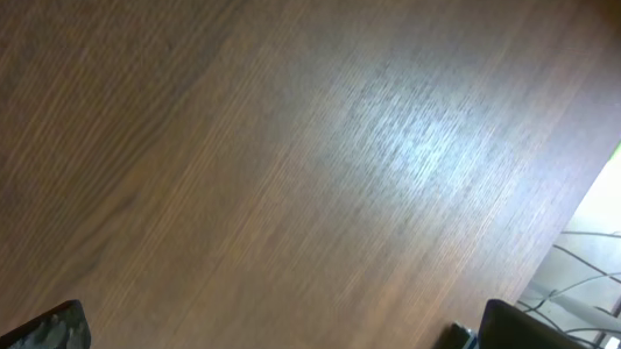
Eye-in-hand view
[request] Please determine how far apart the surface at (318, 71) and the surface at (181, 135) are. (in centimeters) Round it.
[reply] That's roughly 10 centimeters.
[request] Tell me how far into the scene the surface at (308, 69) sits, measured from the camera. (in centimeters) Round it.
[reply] Roughly 26 centimeters.
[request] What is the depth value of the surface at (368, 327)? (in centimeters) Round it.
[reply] About 34 centimeters.
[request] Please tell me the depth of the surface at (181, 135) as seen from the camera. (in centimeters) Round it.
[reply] Close to 24 centimeters.
